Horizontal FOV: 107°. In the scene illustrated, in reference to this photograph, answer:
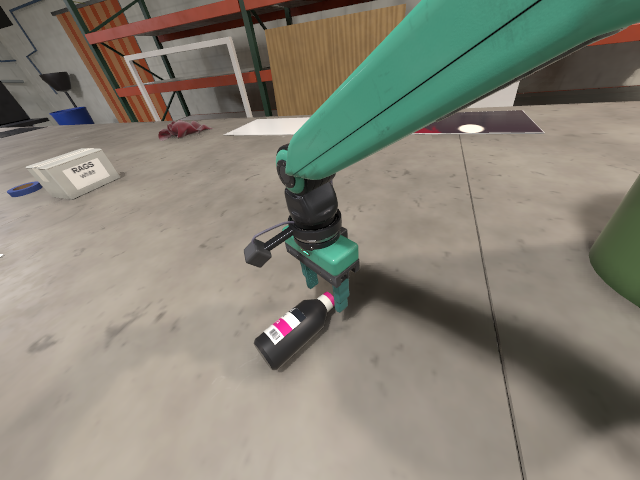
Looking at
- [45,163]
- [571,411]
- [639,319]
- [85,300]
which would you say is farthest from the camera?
[45,163]

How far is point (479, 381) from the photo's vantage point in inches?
12.64

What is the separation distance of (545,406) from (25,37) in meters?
10.603

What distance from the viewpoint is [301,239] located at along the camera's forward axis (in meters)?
0.290

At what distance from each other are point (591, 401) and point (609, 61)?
5.356m

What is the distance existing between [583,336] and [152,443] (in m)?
0.622

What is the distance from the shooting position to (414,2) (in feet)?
11.292

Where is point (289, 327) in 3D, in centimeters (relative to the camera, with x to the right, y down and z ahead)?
(-4.6, 13.1, 35.5)

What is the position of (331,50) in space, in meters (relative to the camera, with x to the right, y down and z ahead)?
(0.124, -2.047, 2.557)

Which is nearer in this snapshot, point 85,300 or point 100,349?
point 100,349

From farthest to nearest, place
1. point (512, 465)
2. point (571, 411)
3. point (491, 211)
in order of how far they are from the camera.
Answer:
point (491, 211) → point (571, 411) → point (512, 465)

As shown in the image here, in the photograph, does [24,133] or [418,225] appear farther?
[24,133]

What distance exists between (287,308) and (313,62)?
10.097ft

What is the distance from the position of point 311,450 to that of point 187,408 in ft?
0.607

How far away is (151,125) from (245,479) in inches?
109.39

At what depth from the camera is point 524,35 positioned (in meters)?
0.079

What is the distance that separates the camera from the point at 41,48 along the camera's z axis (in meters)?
5.835

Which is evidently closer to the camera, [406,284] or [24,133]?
[406,284]

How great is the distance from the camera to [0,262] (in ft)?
2.240

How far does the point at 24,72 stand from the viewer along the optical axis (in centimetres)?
647.1

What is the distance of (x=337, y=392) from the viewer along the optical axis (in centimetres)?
33.0

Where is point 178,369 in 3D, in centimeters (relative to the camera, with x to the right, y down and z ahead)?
(-22.7, 20.8, 38.0)

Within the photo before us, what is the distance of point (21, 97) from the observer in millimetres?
6490
